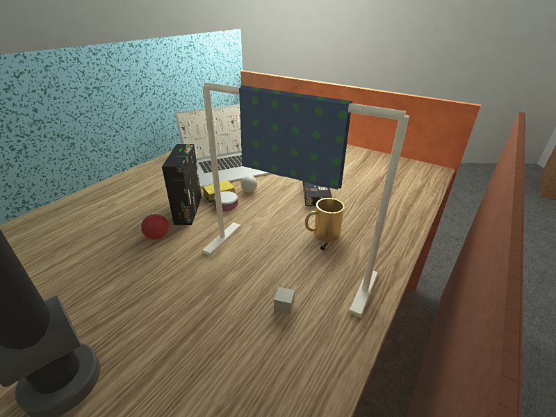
When the mug located at [326, 220] and the cube located at [283, 300] are compared by camera distance, the farther is the mug.
Ranking point [301, 147] and the can located at [228, 201] by depth, the farther comes out as the can located at [228, 201].
Seen from the camera, point [191, 113] lies at a depth of one thousand four hundred twenty-four millimetres.
Of the pair the box located at [182, 183] and point [43, 369], the one farther out is the box located at [182, 183].
The camera is separated from point [199, 185] by one thousand one hundred fifty-nine millimetres.
Behind point [213, 173], at a greater camera distance, sits point [139, 81], by four hundred forty-seven millimetres.
From the look of it, point [326, 157] is six hundred seventy-one millimetres from the camera.
The actual distance between the can located at [228, 201] and the box located at [182, 183] is close to one hundred ninety-two millimetres.
